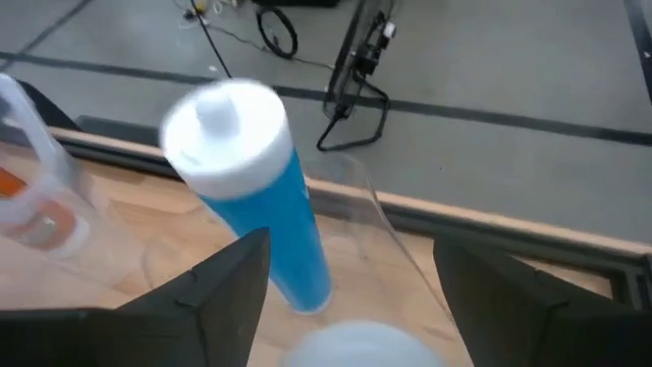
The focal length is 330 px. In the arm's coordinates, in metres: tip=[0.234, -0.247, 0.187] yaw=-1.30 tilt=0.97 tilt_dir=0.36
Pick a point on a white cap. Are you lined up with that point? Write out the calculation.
White cap: at (363, 346)
Going straight down, the gripper lands at: (368, 345)
Offset right in the picture ~ -0.005 m
Offset up in the picture ~ -0.001 m
Picture right, in the arm's axes = (cos(yaw), sin(yaw)) = (cos(-1.30), sin(-1.30)) = (0.267, -0.964)
Picture up, in the arm's axes = (-sin(yaw), cos(yaw)) = (0.964, 0.267)
Move = offset right * picture right + offset up * picture up = -0.005 * (0.267, -0.964) + (-0.001) * (0.964, 0.267) = (-0.002, 0.005) m
Target = tip + move = (0.234, -0.247) + (-0.002, 0.005) = (0.232, -0.242) m
Length of the move = sqrt((-0.002)**2 + 0.005**2) = 0.005 m
Lined up (within 0.02 m)? 0.005 < 0.02, so yes
